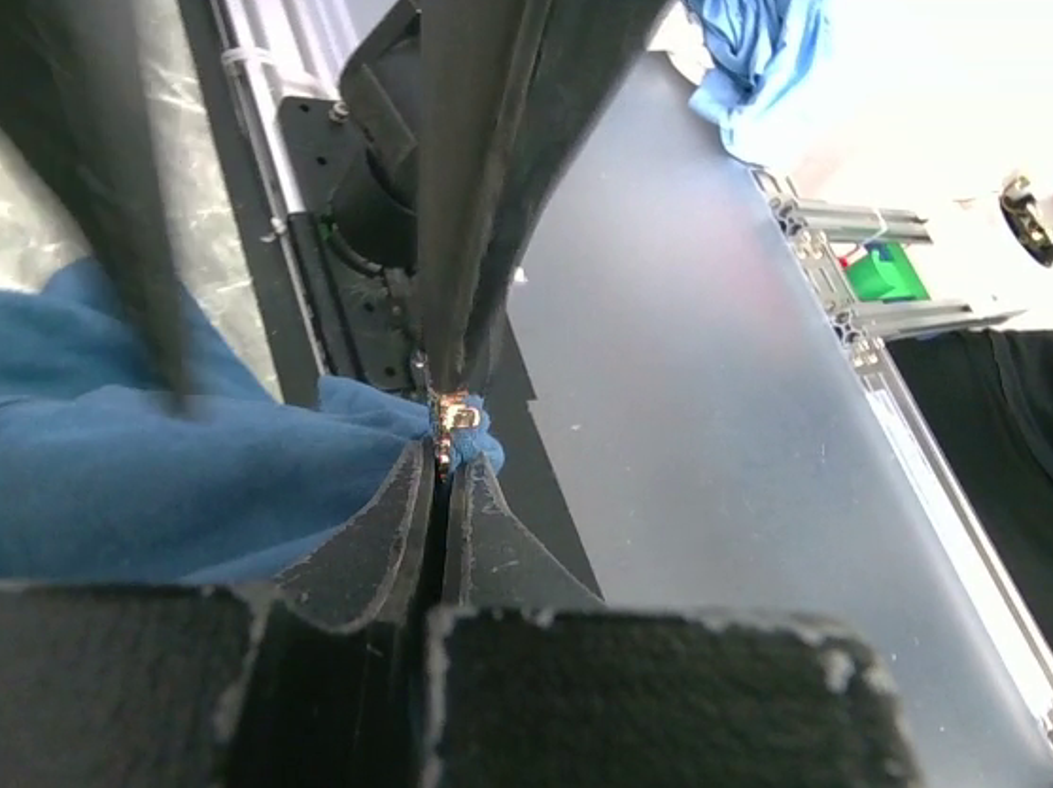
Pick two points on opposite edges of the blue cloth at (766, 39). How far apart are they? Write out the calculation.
True span ~ 11.7 cm
Endpoints: (703, 33), (831, 47)
Span in the image = sqrt((831 - 703)**2 + (47 - 33)**2) = 129 px
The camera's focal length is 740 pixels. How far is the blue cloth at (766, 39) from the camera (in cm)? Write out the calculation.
Depth = focal length * true span / span in the image = 740 * 11.7 / 129 = 67.1 cm
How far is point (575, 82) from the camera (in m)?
0.077
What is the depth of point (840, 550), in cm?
54.7
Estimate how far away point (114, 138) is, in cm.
7.4
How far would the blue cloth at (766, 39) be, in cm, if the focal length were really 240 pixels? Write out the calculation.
Depth = focal length * true span / span in the image = 240 * 11.7 / 129 = 21.8 cm
